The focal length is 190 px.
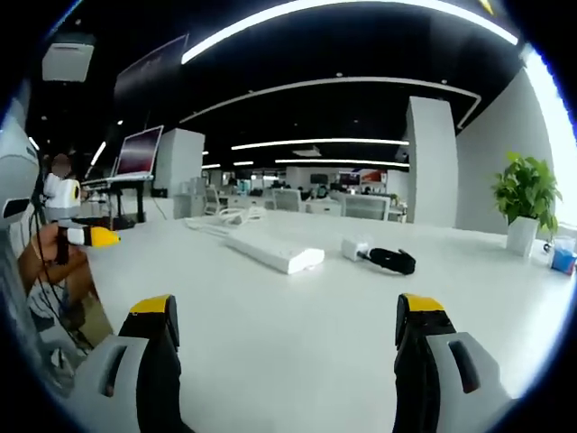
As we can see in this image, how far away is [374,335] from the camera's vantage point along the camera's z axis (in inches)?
5.53

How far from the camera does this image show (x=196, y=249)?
37.3cm

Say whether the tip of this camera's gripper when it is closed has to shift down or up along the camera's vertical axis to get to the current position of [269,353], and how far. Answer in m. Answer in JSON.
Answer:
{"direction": "down", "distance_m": 0.054}

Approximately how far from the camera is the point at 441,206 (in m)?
2.08

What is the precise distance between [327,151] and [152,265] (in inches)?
209.24

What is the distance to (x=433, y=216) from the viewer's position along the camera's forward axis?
214.3 centimetres

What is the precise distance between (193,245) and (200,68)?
317.4 centimetres

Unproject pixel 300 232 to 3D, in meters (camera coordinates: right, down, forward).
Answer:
(0.043, 0.055, 0.613)

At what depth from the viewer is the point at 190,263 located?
0.949ft

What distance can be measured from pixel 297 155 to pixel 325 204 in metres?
3.07

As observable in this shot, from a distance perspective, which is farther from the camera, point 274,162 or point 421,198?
point 274,162

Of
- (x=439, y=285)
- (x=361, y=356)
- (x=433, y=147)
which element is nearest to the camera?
(x=361, y=356)

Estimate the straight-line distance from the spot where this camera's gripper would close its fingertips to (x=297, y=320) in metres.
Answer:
0.07

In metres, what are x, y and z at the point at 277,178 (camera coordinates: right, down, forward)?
(-0.273, -1.011, 5.107)

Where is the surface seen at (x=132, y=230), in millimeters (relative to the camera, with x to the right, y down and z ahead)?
(-482, 47, 445)

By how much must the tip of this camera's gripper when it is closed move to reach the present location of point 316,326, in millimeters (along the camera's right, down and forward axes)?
(18, 53, 35)

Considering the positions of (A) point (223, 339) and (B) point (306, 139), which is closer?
(A) point (223, 339)

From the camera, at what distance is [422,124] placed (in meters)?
2.08

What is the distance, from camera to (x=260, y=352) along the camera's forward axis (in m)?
0.12

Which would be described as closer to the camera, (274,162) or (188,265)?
(188,265)

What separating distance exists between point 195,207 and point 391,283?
146.19 inches

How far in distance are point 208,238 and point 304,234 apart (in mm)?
278

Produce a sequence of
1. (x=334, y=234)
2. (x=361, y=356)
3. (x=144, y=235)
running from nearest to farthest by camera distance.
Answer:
(x=361, y=356) → (x=144, y=235) → (x=334, y=234)

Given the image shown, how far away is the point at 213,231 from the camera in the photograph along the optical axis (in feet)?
1.82

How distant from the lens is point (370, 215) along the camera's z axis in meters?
1.63

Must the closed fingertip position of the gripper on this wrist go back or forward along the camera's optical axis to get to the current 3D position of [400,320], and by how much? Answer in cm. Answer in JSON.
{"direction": "back", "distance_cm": 5.1}

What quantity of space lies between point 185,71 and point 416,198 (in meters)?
4.09
